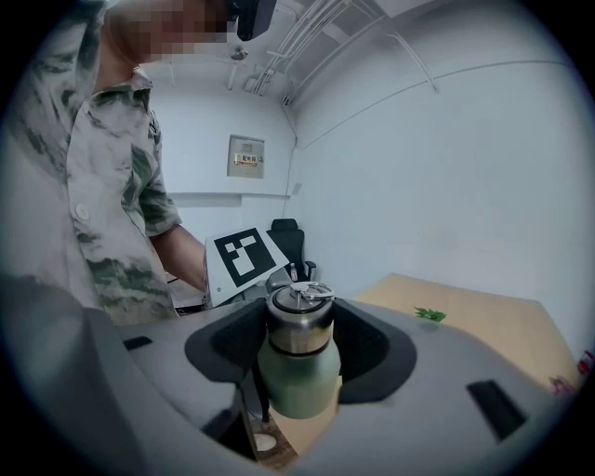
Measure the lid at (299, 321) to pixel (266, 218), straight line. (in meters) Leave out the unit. 2.10
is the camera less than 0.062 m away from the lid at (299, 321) no
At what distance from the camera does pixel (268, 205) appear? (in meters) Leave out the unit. 2.11
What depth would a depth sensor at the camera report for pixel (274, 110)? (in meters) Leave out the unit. 1.93
